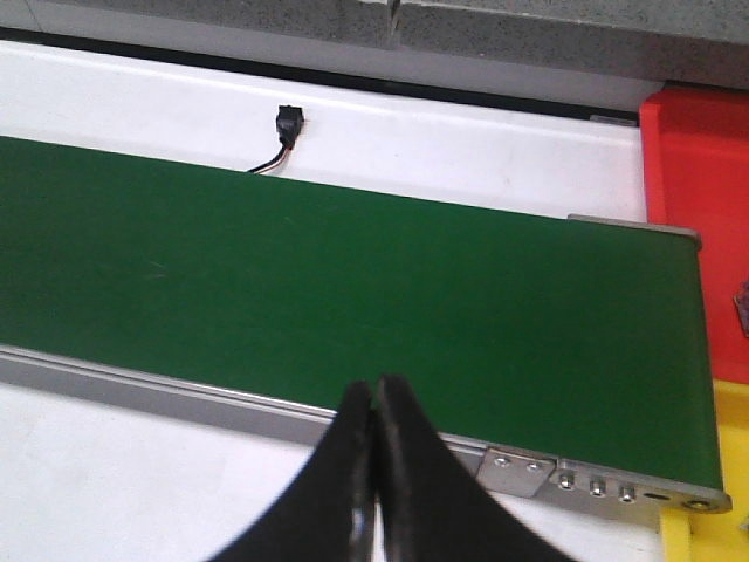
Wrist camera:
Looking at the picture, would you say the small black connector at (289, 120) is left or right of the yellow tray at (693, 537)?
Left.

If the gripper moves 77 mm forward, will its fingertips overshoot the yellow tray at (693, 537)? True or false?
False.

If the yellow tray at (693, 537) were pushed to the small black connector, would it move closer to the viewer or farther from the viewer?
Farther.

